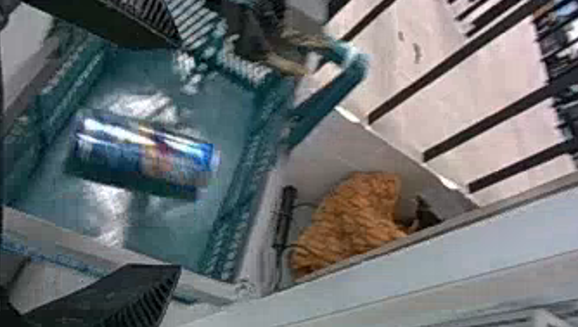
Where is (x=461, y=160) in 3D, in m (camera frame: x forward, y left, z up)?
(1.550, -0.734, 0.014)

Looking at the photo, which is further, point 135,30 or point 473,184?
point 473,184

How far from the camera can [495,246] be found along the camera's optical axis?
25.0 centimetres

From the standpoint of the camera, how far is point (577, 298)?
25.8cm

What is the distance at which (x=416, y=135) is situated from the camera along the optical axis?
140.7 centimetres

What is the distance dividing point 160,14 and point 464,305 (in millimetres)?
297

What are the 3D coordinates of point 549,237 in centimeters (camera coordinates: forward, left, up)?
(22.4, -16.4, -4.7)

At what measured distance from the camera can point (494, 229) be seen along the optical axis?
256mm

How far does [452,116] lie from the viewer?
5.613 ft

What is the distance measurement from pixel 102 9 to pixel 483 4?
3.119 meters

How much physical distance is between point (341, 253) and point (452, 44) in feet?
5.624

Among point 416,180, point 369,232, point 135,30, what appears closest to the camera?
point 135,30

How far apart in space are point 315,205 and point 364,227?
1.628 ft

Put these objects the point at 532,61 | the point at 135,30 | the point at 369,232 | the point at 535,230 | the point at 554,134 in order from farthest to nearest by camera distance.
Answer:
the point at 532,61, the point at 554,134, the point at 369,232, the point at 535,230, the point at 135,30

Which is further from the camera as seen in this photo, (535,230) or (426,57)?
(426,57)

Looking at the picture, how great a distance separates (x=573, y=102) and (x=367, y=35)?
358.8 cm

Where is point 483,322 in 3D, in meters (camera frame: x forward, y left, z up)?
(0.319, -0.171, -0.140)

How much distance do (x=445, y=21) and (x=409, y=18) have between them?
1.856ft

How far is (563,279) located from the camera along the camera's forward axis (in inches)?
9.34

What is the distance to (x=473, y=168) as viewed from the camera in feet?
5.207

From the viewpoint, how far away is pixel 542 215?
0.232 metres

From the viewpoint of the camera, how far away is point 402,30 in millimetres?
1834

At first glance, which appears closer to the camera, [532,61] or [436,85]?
[436,85]
